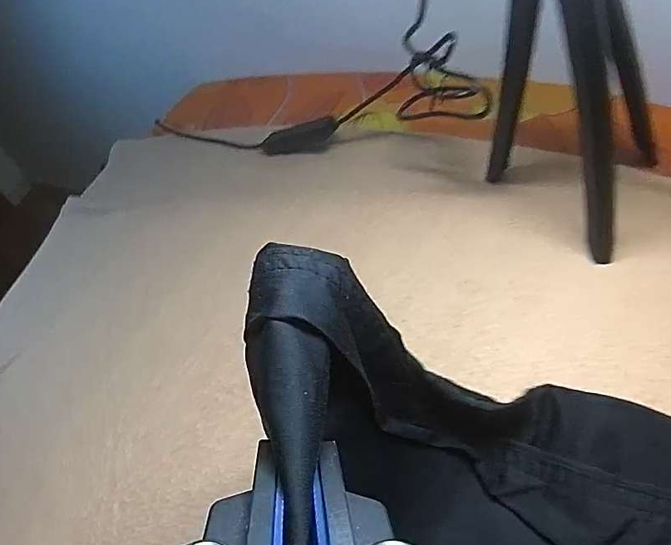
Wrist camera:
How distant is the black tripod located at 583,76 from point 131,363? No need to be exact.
0.32 m
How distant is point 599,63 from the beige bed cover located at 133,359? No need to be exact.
0.32 m
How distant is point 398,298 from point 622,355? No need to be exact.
0.12 m
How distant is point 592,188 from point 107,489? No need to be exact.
0.32 m
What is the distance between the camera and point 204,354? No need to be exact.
0.31 m
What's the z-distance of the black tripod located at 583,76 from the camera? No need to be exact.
0.19 m
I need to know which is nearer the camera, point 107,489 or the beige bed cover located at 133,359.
point 107,489
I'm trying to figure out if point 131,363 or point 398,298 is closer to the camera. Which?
point 398,298
